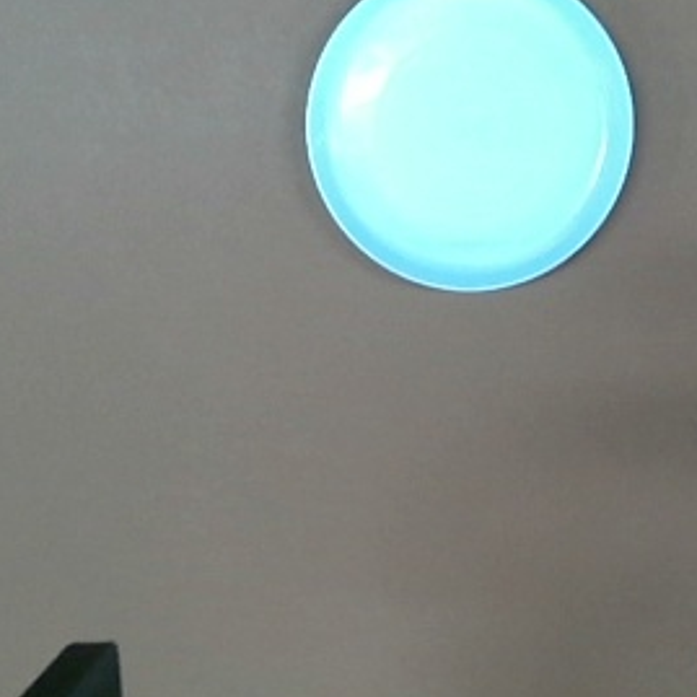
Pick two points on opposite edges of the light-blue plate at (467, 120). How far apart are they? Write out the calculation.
True span ≈ 18.7 cm
Opposite edges: (307, 125), (633, 125)
Apparent span = 633 − 307 = 326 px
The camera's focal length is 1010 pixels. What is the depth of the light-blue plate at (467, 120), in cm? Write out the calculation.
Distance = focal length × true span ÷ apparent span = 1010 × 18.7 ÷ 326 = 57.9 cm
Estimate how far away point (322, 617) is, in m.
0.640
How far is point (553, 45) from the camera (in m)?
0.573
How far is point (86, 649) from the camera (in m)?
0.150
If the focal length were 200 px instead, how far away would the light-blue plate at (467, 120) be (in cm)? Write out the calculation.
Distance = focal length × true span ÷ apparent span = 200 × 18.7 ÷ 326 = 11.5 cm
